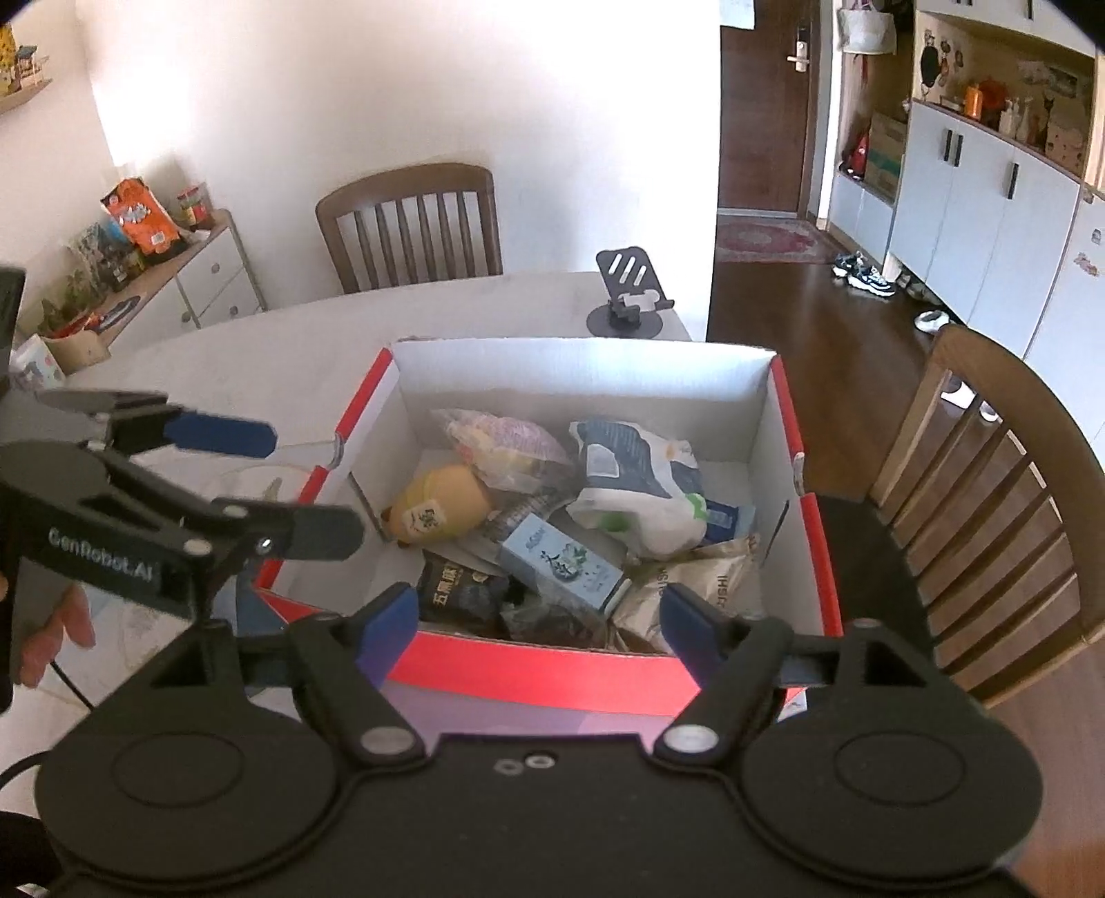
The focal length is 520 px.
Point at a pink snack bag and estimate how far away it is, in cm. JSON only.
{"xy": [505, 439], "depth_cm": 33.2}
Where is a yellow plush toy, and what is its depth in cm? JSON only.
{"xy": [443, 508], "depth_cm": 32.5}
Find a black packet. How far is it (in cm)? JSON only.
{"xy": [463, 588], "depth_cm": 30.3}
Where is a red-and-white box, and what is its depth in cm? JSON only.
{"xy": [581, 374], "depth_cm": 35.3}
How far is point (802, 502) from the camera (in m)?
0.24
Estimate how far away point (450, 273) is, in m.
1.24
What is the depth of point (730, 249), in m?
2.26
